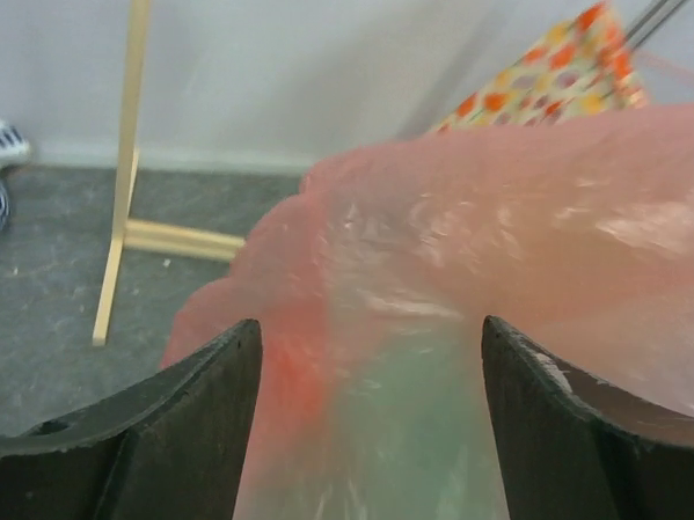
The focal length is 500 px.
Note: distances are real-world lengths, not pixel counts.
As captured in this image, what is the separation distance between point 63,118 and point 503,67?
624 millimetres

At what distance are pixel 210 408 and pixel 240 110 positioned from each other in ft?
2.15

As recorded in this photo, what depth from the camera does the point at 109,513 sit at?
0.07 meters

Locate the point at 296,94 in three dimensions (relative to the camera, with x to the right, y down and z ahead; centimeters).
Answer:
(-7.0, -23.1, 70.7)

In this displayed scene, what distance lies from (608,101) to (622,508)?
23.40 inches

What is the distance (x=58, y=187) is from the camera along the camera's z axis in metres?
0.64

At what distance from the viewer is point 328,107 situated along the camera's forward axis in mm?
745

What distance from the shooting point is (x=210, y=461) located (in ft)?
0.34

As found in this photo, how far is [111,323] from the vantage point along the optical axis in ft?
1.90

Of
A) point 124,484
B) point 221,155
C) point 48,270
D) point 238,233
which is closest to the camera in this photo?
point 124,484

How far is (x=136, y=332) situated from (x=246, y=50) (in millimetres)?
362

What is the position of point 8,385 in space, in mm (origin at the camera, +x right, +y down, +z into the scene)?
(-336, 125, 512)

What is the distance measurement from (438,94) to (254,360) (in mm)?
733

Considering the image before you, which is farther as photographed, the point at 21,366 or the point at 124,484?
the point at 21,366

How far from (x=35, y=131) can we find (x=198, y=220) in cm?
22.0

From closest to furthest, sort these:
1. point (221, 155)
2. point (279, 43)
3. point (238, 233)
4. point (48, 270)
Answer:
point (48, 270) < point (279, 43) < point (238, 233) < point (221, 155)

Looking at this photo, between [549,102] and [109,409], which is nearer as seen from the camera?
[109,409]

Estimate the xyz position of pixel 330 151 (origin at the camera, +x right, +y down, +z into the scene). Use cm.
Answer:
(-2.5, -17.9, 83.1)

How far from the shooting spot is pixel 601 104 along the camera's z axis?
55.8 centimetres

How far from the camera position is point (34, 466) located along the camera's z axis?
5.2 cm

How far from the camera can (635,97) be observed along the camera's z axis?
21.00 inches

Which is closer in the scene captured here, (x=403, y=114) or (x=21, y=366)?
(x=21, y=366)

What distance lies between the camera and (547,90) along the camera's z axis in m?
0.62
